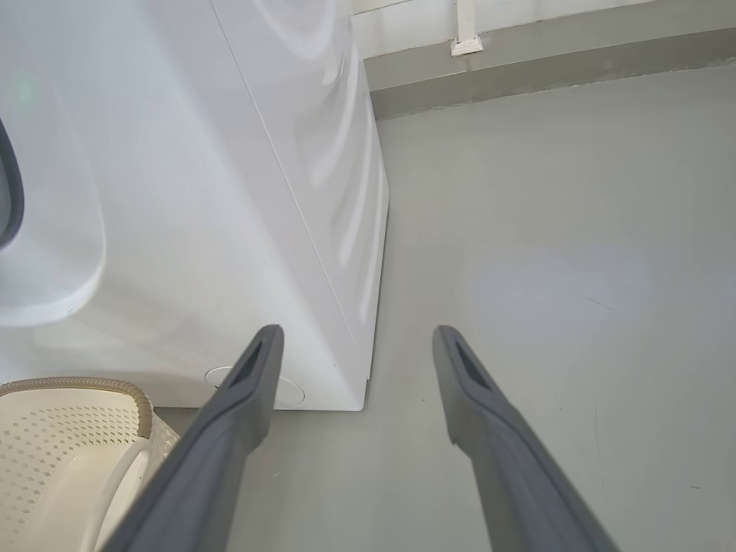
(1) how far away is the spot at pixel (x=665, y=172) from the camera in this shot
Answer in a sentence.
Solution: Measured from the camera, the spot at pixel (x=665, y=172) is 56.3 cm away.
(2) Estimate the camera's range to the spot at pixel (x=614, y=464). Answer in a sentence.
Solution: The spot at pixel (x=614, y=464) sits 34.3 cm from the camera.
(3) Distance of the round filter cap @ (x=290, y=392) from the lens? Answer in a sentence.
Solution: In camera coordinates, the round filter cap @ (x=290, y=392) has a depth of 39.4 cm.
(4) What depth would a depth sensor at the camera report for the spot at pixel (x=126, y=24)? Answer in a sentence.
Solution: Looking through the camera, the spot at pixel (x=126, y=24) is about 13.7 cm away.
